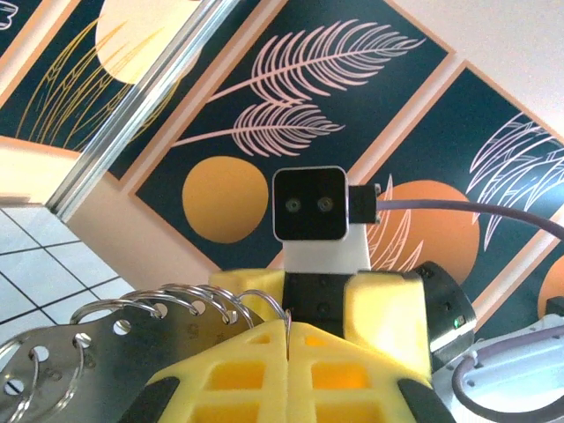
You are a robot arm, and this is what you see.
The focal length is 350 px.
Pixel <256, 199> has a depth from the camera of 70.3 cm.
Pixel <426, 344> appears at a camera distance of 11.6 cm.
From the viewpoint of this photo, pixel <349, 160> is 68.3 cm away.
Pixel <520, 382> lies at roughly 28.0 cm from the camera.
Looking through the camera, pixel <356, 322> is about 10.6 cm away.
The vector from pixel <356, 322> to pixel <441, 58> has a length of 70.2 cm.
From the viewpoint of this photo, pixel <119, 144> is 71.0 cm away.
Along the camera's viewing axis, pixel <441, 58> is 65.8 cm out.
